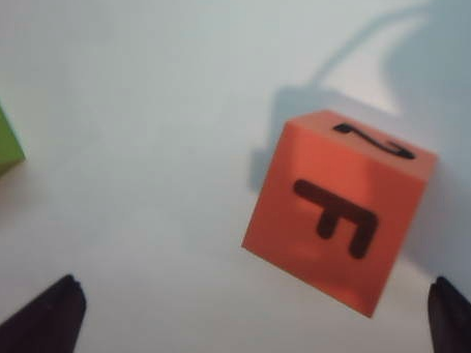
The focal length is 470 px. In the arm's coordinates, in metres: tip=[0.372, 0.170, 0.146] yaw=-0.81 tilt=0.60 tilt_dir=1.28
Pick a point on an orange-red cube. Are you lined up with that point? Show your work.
Orange-red cube: at (339, 212)
Going straight down, the gripper lands at: (337, 218)
Gap right in the image ≈ 0.001 m
Gap up in the image ≈ 0.002 m
Image right, in the arm's axes = (cos(yaw), sin(yaw)) = (cos(-0.81), sin(-0.81)) = (0.689, -0.724)
Image up, in the arm's axes = (-sin(yaw), cos(yaw)) = (0.724, 0.689)
Move = gap right × image right + gap up × image up = 0.001 × (0.689, -0.724) + 0.002 × (0.724, 0.689) = (0.002, 0.001) m
Target = tip + move = (0.372, 0.170) + (0.002, 0.001) = (0.374, 0.171) m
Length of the move = √(0.002² + 0.001²) = 0.002 m
Lined up (within 0.02 m)? 0.002 < 0.02, so yes
